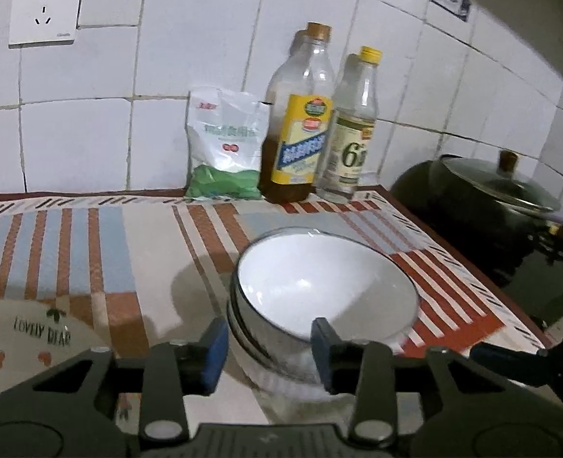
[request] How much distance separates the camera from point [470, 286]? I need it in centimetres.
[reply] 44.9 cm
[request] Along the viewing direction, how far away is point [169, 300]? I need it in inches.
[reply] 12.3 in
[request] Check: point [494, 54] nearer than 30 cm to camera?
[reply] no
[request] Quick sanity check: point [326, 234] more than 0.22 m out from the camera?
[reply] yes
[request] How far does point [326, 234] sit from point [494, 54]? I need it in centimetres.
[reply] 70.7 cm
